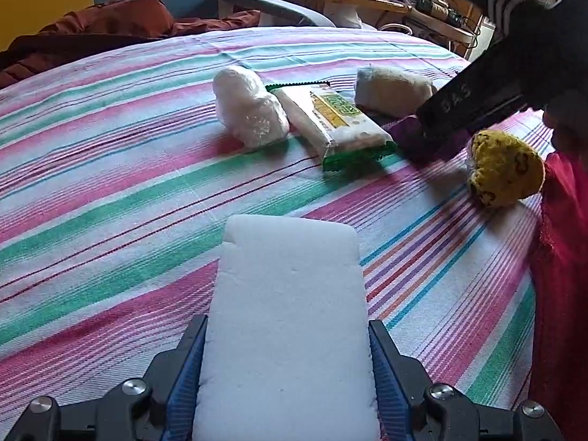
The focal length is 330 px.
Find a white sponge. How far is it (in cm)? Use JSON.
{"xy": [287, 336], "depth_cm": 10.4}
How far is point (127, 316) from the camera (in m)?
0.12
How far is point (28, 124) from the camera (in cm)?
20.1
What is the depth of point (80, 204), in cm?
15.4
